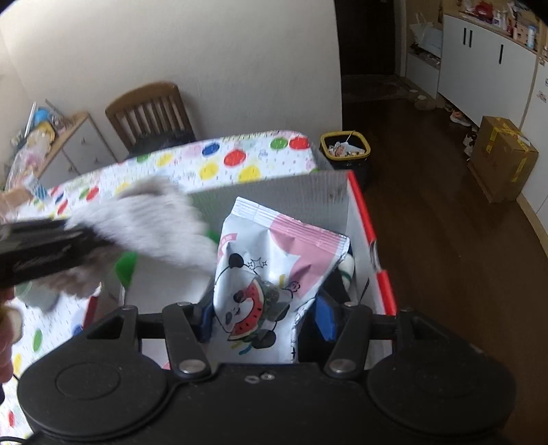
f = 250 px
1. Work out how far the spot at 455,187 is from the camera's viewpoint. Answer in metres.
1.242m
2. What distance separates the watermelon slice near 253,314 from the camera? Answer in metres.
0.118m
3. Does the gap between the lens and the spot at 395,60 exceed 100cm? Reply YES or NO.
YES
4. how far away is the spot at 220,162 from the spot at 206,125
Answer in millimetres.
847mm
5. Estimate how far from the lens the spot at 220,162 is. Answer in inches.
18.5in
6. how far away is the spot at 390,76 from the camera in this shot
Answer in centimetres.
220.6cm
